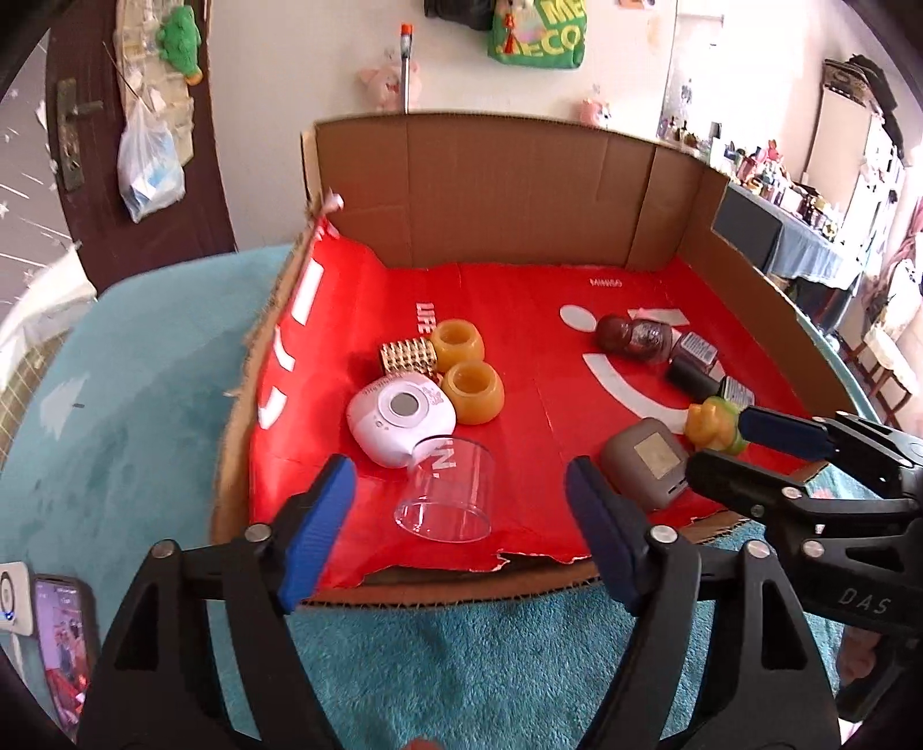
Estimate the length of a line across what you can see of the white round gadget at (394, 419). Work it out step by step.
True size ~ 4.9 cm
Edges: (360, 445), (438, 387)
Apparent size = sqrt((438 - 360)**2 + (445 - 387)**2) = 97 px
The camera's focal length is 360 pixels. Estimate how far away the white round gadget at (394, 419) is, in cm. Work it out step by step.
Depth = focal length * true size / apparent size = 360 * 4.9 / 97 = 18.2 cm
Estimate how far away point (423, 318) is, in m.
0.258
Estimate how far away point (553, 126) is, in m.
0.223
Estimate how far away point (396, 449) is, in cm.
15.9
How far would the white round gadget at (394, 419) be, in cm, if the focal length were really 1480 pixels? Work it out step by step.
Depth = focal length * true size / apparent size = 1480 * 4.9 / 97 = 74.8 cm
